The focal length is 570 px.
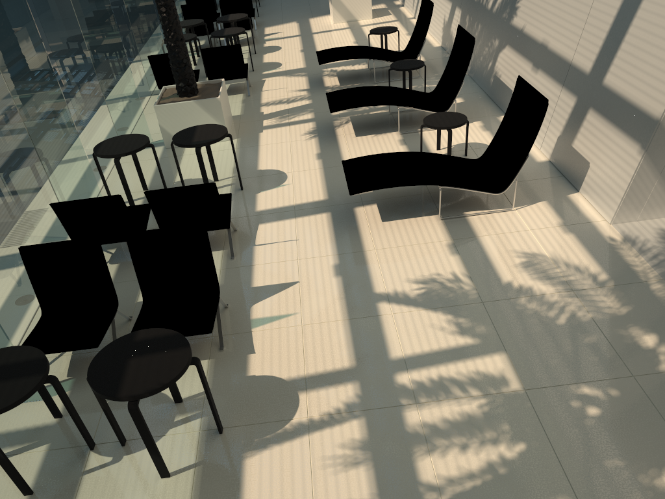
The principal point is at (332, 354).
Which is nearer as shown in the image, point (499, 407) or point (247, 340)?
point (499, 407)

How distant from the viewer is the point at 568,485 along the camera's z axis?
3598mm

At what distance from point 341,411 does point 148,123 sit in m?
7.86

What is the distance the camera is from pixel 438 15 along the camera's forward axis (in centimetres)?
1207

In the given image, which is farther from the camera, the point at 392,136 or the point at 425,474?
the point at 392,136

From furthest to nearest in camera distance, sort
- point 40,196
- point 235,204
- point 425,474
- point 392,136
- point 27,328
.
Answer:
point 392,136 > point 235,204 > point 40,196 > point 27,328 > point 425,474

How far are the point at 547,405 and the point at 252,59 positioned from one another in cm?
1131

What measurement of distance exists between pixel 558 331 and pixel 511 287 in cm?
72

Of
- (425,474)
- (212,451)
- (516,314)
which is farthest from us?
(516,314)

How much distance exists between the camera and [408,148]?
7924mm

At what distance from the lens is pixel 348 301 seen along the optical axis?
17.4ft

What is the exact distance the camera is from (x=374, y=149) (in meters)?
8.01

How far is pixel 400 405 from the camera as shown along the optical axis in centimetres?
426

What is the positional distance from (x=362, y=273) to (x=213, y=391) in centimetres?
199

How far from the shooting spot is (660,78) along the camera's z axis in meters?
5.21

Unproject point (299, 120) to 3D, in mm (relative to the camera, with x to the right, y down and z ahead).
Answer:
(-544, -3809, 9205)

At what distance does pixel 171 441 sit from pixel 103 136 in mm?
5923

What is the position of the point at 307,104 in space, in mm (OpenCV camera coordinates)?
(-431, -4305, 9756)

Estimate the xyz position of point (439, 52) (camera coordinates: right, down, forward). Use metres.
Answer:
(2.15, -6.07, 11.39)

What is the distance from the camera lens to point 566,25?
22.6 feet

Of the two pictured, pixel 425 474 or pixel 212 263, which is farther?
pixel 212 263

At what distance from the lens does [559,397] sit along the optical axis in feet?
13.7

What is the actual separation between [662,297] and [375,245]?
2.73 meters
